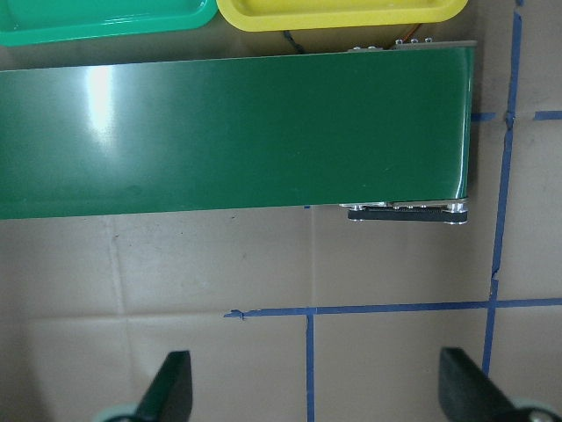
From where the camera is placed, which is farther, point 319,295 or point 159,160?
point 319,295

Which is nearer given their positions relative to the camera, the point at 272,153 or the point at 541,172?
the point at 272,153

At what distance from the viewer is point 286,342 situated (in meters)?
0.542

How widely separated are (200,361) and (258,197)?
268mm

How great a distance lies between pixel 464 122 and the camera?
0.405 metres

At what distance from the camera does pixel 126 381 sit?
1.820ft

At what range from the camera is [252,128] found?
404 millimetres

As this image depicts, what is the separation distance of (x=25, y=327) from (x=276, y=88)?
45.5cm

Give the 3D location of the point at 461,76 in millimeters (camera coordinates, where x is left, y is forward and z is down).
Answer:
(-171, 395, -128)

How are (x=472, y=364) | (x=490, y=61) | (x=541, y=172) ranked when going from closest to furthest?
1. (x=472, y=364)
2. (x=490, y=61)
3. (x=541, y=172)

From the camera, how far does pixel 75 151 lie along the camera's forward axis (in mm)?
407

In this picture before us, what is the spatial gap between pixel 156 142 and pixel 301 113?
14.8 centimetres

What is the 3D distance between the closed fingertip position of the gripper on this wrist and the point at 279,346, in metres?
0.405

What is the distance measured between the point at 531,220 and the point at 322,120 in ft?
1.002

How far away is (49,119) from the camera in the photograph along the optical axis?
0.399m

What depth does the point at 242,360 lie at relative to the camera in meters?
0.548

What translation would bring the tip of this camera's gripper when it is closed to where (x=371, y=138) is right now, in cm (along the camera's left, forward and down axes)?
(-7.5, 24.8, -13.0)

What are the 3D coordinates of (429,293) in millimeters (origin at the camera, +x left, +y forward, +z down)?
(-186, 527, 110)

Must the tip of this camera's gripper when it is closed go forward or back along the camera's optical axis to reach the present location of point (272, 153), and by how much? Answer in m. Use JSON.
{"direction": "forward", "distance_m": 0.250}

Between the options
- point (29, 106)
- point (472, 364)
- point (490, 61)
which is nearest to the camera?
point (472, 364)

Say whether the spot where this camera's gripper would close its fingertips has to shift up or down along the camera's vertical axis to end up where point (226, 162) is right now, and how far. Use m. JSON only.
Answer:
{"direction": "up", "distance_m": 0.107}

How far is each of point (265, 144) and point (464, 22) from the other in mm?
264

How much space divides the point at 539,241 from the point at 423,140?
9.30 inches

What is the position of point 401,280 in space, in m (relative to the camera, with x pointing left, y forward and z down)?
(-0.148, 0.522, 0.092)

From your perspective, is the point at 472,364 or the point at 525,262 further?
the point at 525,262

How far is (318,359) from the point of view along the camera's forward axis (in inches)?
21.59

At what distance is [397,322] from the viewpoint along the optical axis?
53.6cm
